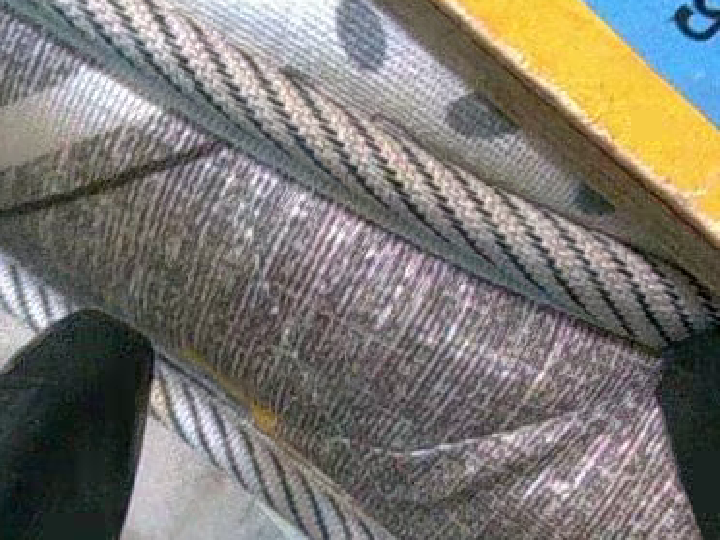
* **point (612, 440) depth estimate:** 3.9 in.
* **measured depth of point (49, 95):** 4.0 in.
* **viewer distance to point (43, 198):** 4.3 in.
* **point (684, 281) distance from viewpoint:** 3.6 in.
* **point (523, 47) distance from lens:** 3.2 in.
